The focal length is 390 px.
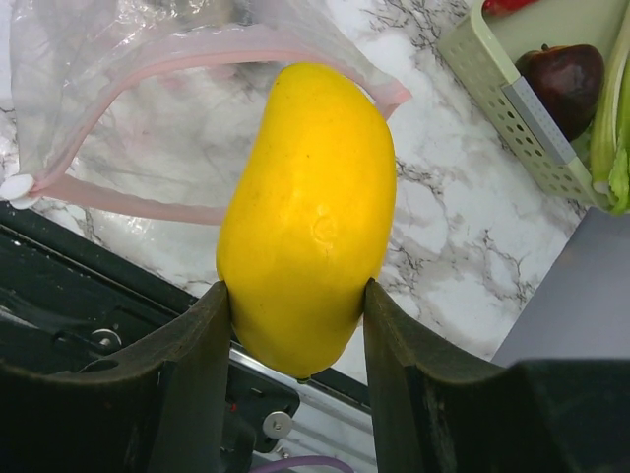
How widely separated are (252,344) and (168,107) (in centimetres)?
26.4

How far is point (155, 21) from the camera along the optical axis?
0.316 metres

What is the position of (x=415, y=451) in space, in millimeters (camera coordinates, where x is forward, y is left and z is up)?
(66, -17, -37)

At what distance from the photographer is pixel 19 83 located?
1.021ft

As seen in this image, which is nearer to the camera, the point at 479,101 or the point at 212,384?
the point at 212,384

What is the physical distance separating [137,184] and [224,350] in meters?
0.275

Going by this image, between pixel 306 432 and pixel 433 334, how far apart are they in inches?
14.05

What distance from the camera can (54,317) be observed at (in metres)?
0.343

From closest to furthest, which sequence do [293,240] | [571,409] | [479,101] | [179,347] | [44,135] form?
[571,409] → [179,347] → [293,240] → [44,135] → [479,101]

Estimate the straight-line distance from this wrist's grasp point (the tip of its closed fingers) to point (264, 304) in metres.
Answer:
0.023

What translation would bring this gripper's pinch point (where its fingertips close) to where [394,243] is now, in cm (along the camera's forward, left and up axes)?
(23.2, -8.1, 1.4)

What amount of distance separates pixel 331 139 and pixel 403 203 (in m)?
0.261

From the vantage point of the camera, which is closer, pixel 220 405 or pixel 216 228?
pixel 220 405

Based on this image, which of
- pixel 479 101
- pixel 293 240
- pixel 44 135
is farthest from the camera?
pixel 479 101

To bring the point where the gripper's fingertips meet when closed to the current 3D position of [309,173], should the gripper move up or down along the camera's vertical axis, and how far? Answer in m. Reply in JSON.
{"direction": "up", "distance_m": 0.040}

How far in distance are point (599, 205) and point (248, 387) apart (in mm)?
352

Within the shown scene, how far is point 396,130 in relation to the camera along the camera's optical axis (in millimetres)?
364

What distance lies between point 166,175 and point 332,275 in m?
0.263

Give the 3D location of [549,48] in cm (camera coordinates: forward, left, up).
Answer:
(33.4, -20.3, 16.6)

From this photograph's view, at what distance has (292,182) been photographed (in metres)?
0.122

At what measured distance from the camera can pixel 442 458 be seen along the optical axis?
0.058m

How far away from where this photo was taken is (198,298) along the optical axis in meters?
0.360

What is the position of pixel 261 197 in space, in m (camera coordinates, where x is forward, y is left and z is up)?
(0.125, 0.018, 0.013)

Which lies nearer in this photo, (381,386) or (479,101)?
(381,386)

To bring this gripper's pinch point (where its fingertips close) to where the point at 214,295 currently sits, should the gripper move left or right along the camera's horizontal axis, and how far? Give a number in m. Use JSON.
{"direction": "left", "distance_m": 0.028}

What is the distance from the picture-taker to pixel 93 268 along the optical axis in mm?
344

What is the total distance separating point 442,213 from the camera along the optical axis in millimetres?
383
